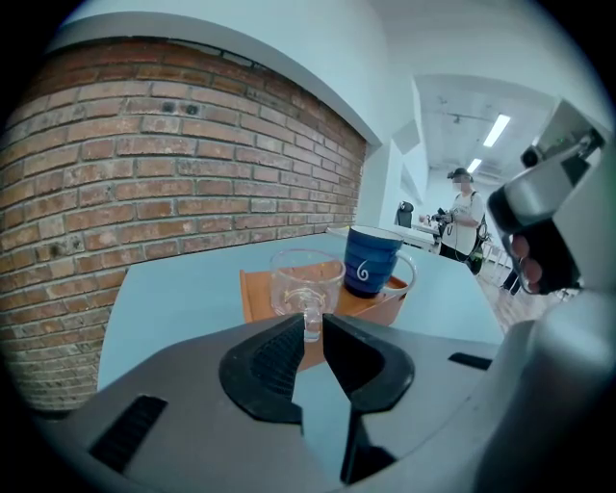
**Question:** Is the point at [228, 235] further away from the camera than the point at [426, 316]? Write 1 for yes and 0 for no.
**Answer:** 1

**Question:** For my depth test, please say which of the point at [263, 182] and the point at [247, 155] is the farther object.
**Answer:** the point at [263, 182]

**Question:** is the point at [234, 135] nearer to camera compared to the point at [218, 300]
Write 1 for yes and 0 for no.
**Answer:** 0

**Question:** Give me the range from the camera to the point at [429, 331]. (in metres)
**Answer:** 0.202 m

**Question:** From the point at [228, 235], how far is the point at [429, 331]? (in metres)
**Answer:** 0.605 m

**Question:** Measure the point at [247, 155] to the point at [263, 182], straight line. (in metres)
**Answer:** 0.111 m

